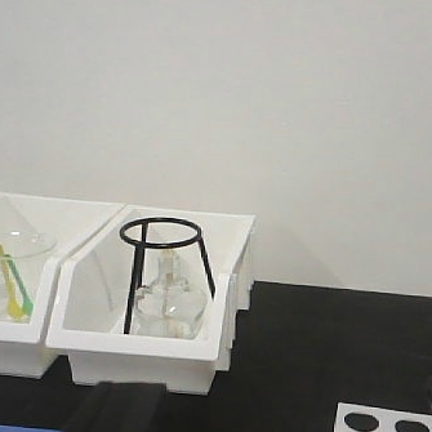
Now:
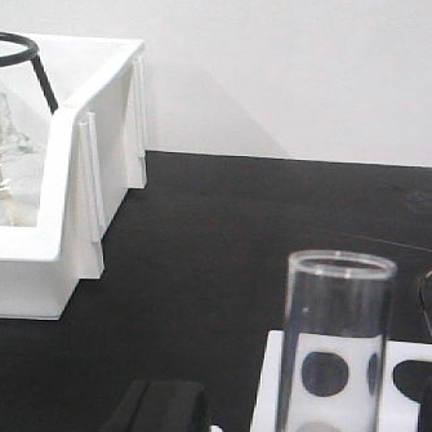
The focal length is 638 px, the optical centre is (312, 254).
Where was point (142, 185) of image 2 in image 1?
[247, 307]
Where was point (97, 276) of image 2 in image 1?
[227, 369]
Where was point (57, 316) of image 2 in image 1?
[206, 393]
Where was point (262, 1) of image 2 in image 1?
[332, 188]
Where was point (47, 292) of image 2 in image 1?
[203, 378]
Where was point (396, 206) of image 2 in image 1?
[419, 328]
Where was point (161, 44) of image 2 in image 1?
[263, 212]
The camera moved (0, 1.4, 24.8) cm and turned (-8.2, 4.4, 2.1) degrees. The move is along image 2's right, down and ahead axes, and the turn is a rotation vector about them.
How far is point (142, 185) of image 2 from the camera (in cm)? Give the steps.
Same point in image 1: (247, 307)
Lens distortion: small
Without the rotation = (247, 307) rotated by (8.2, -4.4, -2.1) degrees = (197, 219)
Disparity in x = 197 − 142 = 55 px
Pixels from centre = 197 − 312 = -115 px
Depth = (focal length × move right − pixels from centre × move ahead) / disparity = (638 × 0 − (-115) × 24.8) / 55 = (0 − (-2852)) / 55 = 2852 / 55 = 51.9 cm
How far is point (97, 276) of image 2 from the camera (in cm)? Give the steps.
Same point in image 1: (227, 369)
Lens distortion: small
Without the rotation = (227, 369) rotated by (8.2, -4.4, -2.1) degrees = (181, 281)
Disparity in x = 181 − 97 = 84 px
Pixels from centre = 181 − 312 = -131 px
Depth = (focal length × move right − pixels from centre × move ahead) / disparity = (638 × 0 − (-131) × 24.8) / 84 = (0 − (-3248.8)) / 84 = 3248.8 / 84 = 38.7 cm
